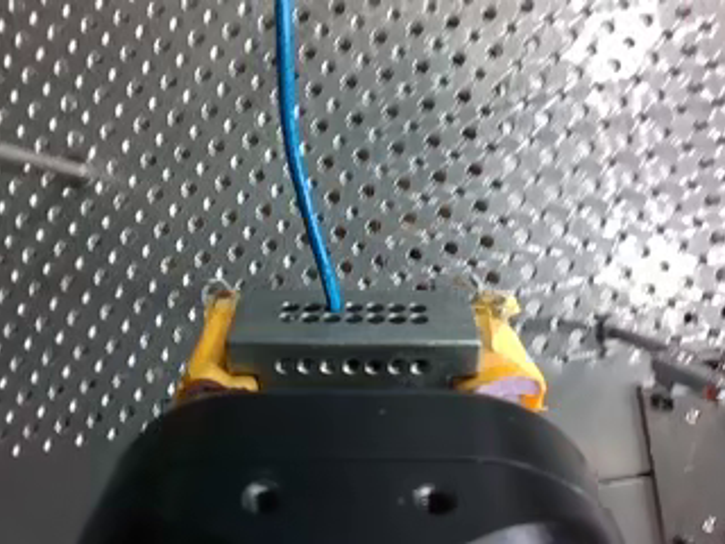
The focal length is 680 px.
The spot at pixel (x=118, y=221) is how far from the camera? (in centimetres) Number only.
39.0

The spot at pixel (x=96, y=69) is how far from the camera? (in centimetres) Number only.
38.6

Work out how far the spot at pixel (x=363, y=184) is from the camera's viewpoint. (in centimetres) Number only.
38.0

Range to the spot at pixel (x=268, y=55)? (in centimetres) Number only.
38.1

